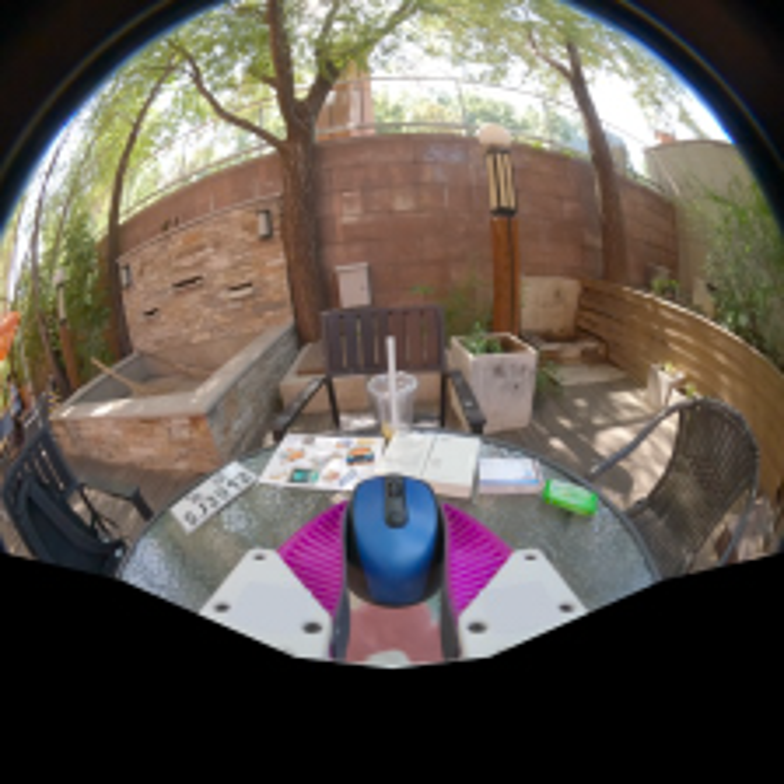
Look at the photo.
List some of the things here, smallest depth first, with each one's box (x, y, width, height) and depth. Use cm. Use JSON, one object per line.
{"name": "green plastic package", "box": [542, 480, 56, 34], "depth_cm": 37.3}
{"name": "blue white notebook", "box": [480, 458, 62, 36], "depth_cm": 44.4}
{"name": "open book", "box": [378, 434, 102, 63], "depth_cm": 46.9}
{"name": "sticker sheet", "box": [259, 434, 126, 60], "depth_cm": 52.8}
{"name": "clear plastic cup", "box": [368, 371, 48, 67], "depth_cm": 56.6}
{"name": "dark wooden armchair", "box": [273, 304, 213, 137], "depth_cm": 117.8}
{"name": "stone planter", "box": [52, 326, 246, 146], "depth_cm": 145.1}
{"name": "stone planter", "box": [452, 332, 87, 102], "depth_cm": 167.4}
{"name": "wooden lamp post", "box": [476, 122, 46, 214], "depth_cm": 186.9}

